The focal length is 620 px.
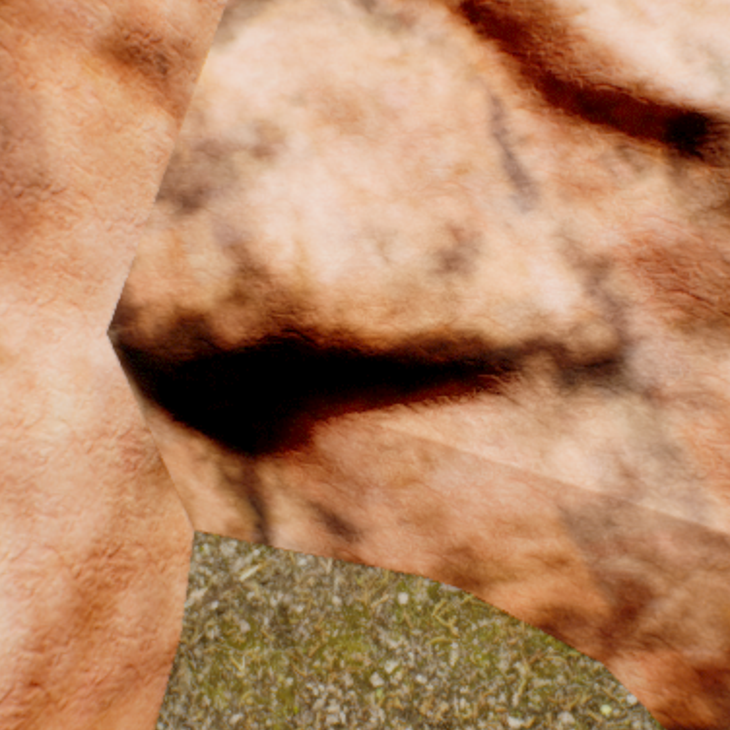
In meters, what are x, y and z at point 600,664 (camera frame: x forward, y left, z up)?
(2.67, -1.03, -1.29)

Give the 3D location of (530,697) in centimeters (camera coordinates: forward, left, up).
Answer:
(265, -72, -141)

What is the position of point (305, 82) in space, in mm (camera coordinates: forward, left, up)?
(3460, 321, 1594)

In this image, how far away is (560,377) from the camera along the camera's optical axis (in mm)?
2593

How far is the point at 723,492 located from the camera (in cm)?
231

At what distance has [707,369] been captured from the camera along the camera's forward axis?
2433mm

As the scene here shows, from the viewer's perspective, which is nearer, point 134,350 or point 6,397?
point 6,397

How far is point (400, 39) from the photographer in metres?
3.48

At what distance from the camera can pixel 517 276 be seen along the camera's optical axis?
2803mm

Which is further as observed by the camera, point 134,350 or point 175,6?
point 175,6

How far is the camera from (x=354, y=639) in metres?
2.87

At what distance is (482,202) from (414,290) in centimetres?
58

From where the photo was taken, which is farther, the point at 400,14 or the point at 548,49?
the point at 400,14

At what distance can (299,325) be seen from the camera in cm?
288

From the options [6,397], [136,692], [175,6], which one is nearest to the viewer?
[6,397]

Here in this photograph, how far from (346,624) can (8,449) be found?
1623mm

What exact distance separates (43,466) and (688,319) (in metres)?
2.79

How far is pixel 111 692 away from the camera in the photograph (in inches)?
114

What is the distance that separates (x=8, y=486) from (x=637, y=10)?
3608mm

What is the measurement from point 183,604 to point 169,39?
9.86 ft

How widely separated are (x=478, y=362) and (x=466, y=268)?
47cm

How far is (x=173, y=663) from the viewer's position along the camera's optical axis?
3.12m

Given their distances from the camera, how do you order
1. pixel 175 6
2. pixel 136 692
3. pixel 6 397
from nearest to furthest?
pixel 6 397 → pixel 136 692 → pixel 175 6
